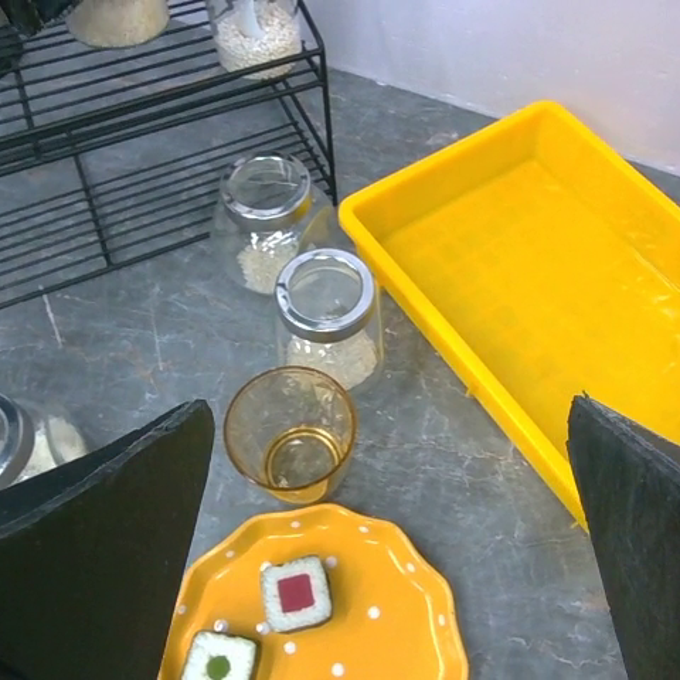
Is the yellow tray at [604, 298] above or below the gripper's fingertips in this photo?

In the photo, the yellow tray at [604, 298] is above the gripper's fingertips.

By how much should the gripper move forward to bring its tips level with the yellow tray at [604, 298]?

About 293mm, forward only.

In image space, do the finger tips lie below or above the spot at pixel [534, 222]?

In the shot, the finger tips are below the spot at pixel [534, 222].

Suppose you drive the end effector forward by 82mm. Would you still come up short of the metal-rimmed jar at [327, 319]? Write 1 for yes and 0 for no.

1

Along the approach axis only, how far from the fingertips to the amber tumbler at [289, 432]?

About 163mm, forward only.

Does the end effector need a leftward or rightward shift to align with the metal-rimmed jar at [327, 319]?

Left, as far as I can tell.

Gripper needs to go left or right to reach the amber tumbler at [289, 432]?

I'm going with left.

